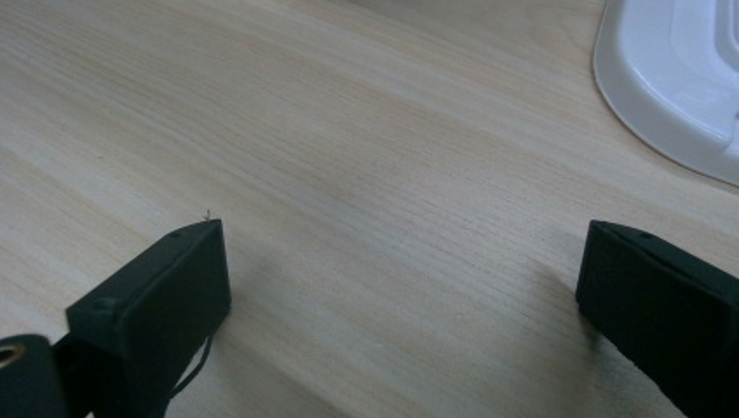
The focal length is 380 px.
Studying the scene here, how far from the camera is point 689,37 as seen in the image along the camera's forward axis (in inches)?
5.20

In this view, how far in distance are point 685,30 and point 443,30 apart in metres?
0.084

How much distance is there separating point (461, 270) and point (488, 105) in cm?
6.1

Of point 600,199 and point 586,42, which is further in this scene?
point 586,42

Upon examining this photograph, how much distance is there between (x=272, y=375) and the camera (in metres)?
0.089

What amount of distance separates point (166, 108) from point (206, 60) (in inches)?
0.99

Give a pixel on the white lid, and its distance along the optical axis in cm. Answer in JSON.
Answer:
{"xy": [670, 79], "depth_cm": 11.7}

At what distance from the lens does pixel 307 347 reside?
9.2 cm

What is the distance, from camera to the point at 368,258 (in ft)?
0.336

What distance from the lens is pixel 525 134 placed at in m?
0.122

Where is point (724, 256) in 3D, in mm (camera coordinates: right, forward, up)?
(97, 103, -13)

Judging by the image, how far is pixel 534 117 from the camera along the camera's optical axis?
12.5cm

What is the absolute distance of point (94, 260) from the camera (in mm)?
102

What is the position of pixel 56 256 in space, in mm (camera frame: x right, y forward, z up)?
(-85, 102, -13)

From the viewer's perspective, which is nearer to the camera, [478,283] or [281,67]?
[478,283]

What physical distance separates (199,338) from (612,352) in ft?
0.309

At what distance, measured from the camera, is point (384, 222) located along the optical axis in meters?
0.107

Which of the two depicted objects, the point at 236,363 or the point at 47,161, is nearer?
the point at 236,363
